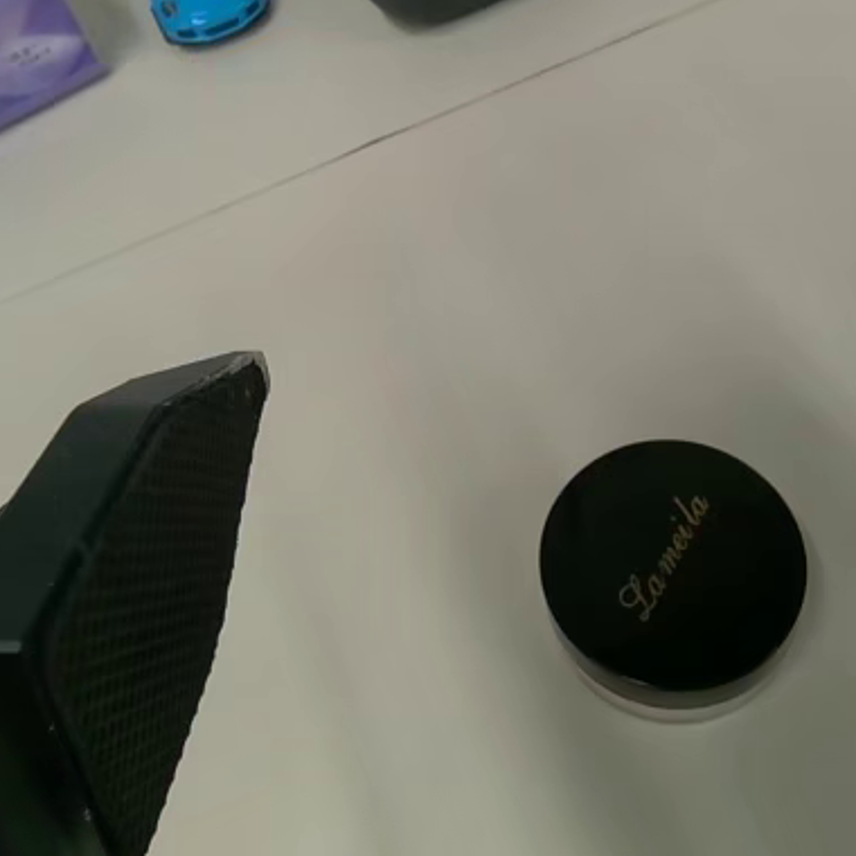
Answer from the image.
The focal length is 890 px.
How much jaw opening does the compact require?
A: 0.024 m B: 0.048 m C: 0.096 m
B
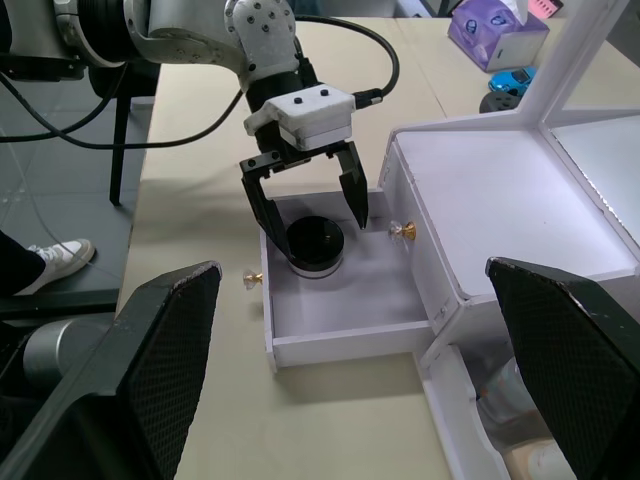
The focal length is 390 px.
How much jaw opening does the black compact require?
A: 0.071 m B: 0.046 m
B
